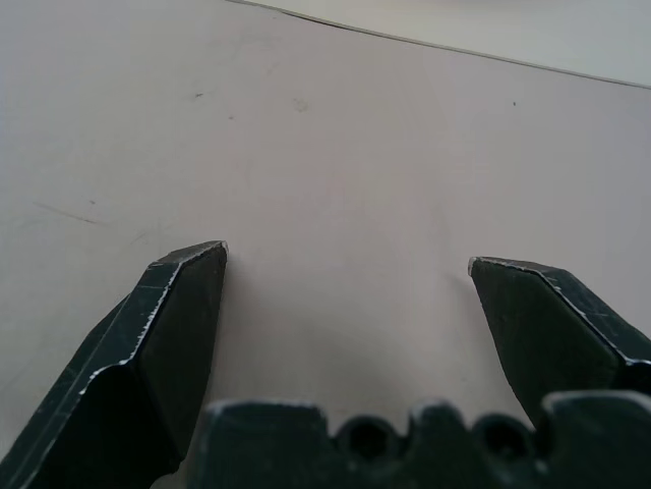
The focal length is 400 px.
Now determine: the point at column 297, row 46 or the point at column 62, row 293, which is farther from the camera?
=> point at column 297, row 46
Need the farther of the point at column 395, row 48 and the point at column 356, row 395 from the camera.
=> point at column 395, row 48
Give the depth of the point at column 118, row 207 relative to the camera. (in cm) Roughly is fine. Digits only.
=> 11
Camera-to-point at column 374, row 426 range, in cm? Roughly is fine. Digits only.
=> 6
